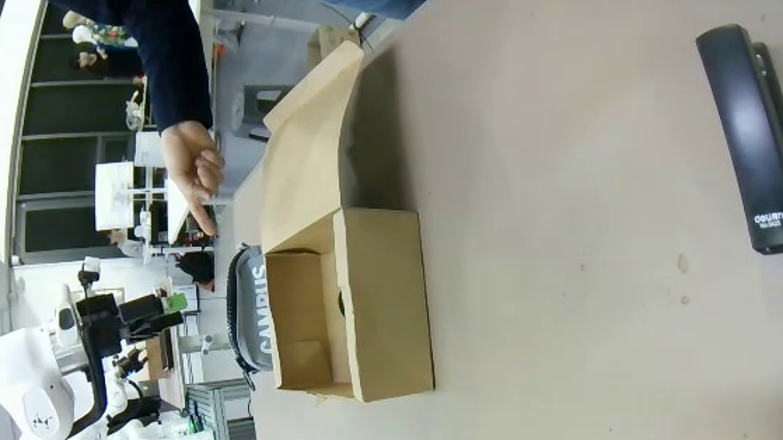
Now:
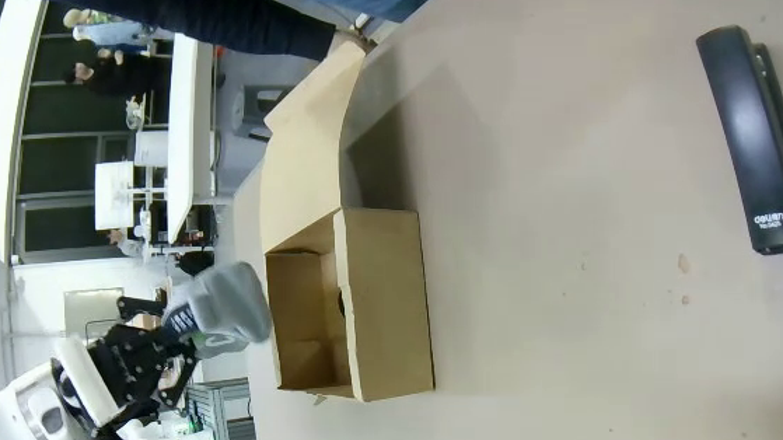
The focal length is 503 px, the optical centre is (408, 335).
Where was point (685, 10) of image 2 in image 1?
[684, 9]
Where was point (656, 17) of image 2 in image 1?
[655, 16]
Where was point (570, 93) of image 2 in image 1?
[570, 92]
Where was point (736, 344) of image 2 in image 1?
[735, 344]
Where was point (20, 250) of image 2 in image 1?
[20, 250]
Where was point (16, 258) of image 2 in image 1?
[16, 259]
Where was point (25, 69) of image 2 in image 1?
[25, 69]
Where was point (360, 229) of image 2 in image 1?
[360, 229]
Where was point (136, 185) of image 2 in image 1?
[136, 186]
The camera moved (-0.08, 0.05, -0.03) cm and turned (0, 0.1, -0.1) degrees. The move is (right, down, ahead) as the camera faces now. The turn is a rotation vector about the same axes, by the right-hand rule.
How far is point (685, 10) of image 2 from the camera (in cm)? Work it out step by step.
Same point in image 1: (684, 9)
Lens distortion: too large to triangulate
Estimated depth ~ 23.5 cm
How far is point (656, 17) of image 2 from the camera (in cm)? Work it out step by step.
Same point in image 1: (655, 16)
Lens distortion: too large to triangulate
Estimated depth ~ 25.4 cm
